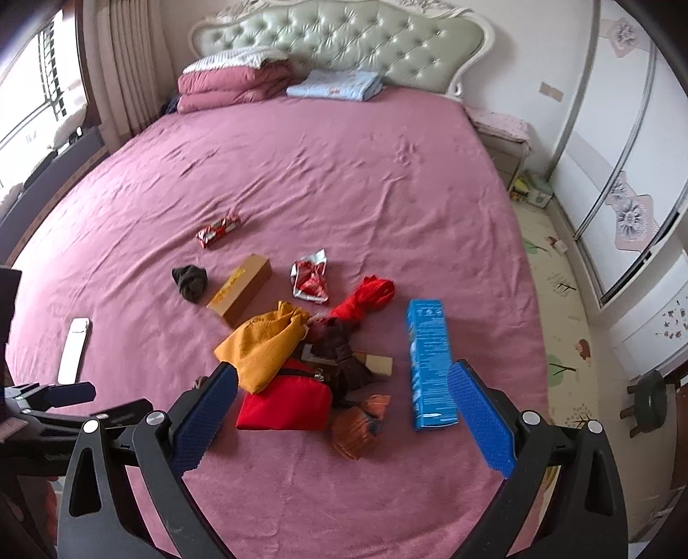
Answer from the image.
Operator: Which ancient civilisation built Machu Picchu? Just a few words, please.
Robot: The Inca
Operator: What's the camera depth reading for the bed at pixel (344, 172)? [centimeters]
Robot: 62.4 centimetres
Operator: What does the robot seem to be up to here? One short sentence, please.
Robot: It seems to be getting ready to pick up or sort the assorted items piled on the bed.
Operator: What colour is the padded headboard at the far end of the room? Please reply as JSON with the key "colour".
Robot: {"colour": "pale green"}
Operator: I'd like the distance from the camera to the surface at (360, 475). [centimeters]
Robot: 25.8 centimetres
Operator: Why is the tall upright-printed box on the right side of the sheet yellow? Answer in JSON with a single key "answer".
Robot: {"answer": "It isn't yellow; the long box on the right side of the sheet is blue."}
